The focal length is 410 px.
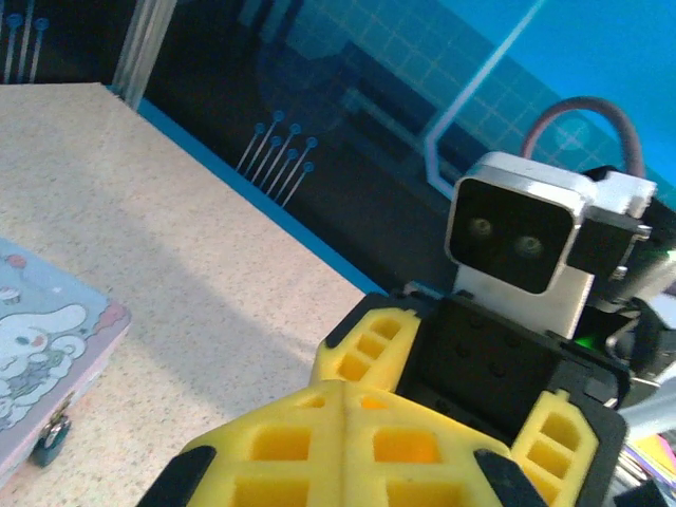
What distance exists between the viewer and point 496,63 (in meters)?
0.577

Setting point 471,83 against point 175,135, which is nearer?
point 471,83

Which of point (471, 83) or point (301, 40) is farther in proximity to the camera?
point (301, 40)

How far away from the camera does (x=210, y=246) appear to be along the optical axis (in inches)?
22.44

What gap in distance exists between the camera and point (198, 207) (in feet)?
2.026

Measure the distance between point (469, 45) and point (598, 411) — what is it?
574 millimetres

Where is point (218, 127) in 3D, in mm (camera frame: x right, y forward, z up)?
(-222, 759, 233)

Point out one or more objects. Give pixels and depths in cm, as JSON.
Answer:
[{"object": "pastel tin", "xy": [42, 338], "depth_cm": 28.4}, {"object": "padlock", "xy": [51, 435], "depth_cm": 27.9}]

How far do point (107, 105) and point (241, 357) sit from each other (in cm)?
50.0

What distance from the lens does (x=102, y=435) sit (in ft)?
1.084

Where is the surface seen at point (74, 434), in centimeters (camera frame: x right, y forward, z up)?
(-20.7, 32.0, -14.3)

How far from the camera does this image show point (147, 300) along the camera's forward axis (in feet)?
1.466

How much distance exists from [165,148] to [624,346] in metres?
0.675

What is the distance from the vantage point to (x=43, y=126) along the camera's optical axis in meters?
0.552

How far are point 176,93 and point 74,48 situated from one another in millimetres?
169

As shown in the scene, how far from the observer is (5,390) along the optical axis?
0.251 meters

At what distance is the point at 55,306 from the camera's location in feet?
1.000

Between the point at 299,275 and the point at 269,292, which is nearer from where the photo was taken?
the point at 269,292
